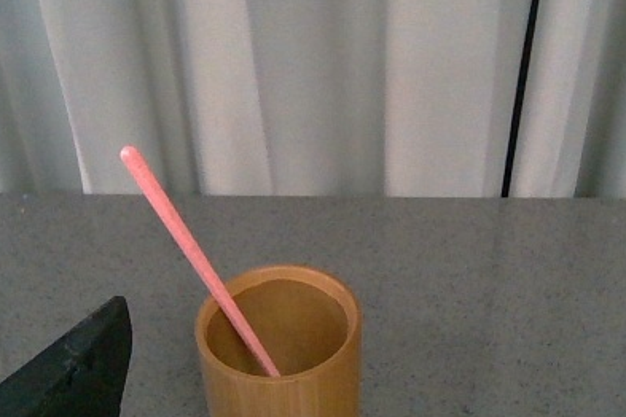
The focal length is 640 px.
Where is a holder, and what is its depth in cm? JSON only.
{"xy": [277, 403], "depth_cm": 28.2}
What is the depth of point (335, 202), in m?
0.635
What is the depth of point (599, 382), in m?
0.432
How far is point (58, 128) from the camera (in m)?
0.664
